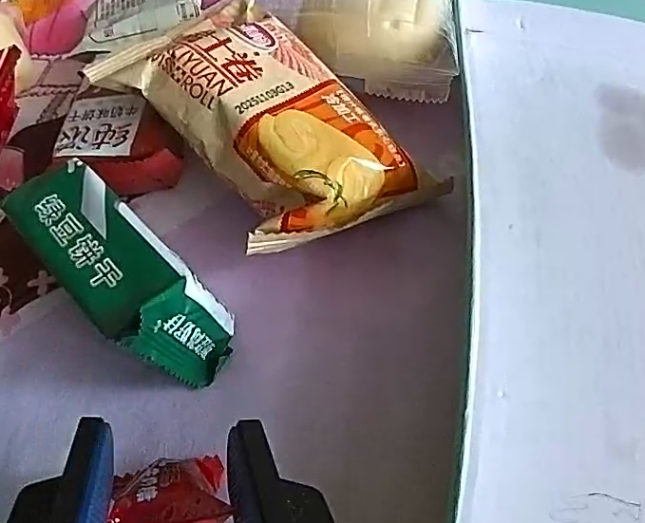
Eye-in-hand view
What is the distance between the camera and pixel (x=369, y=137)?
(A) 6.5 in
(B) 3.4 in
A
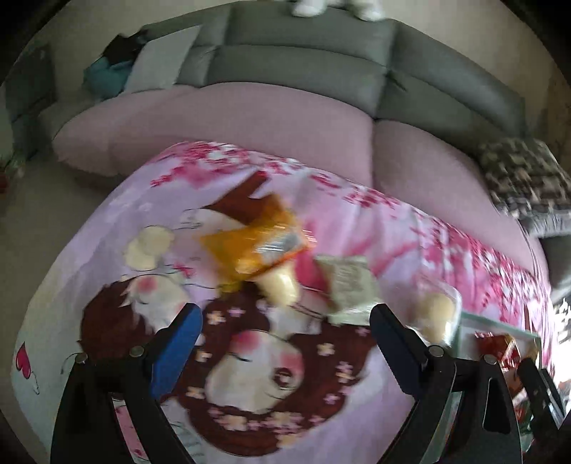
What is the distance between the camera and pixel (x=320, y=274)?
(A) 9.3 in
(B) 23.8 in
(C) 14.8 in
A
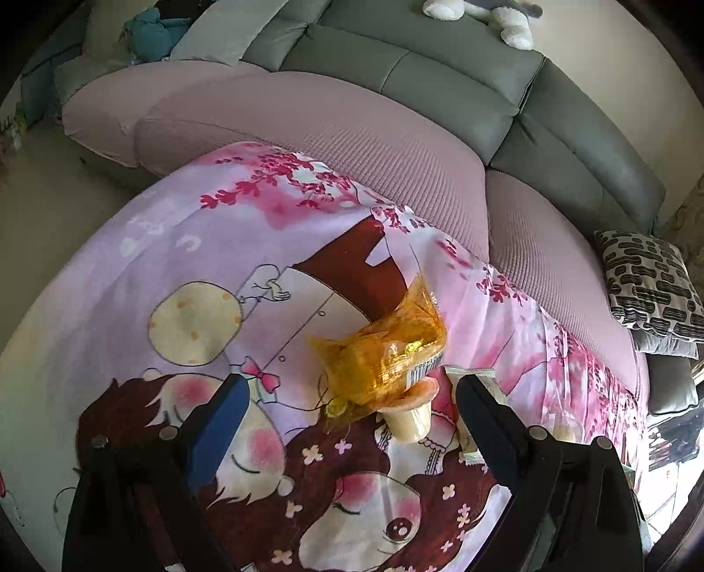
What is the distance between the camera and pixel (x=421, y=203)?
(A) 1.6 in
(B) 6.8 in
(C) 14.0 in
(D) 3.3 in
C
